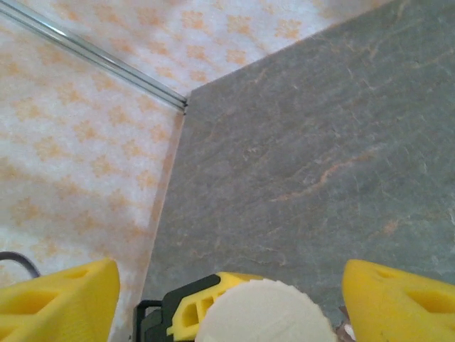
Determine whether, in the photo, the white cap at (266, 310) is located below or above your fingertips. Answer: Below.
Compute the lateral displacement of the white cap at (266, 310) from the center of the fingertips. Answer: 10 millimetres right.
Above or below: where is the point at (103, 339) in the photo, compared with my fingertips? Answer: Below.
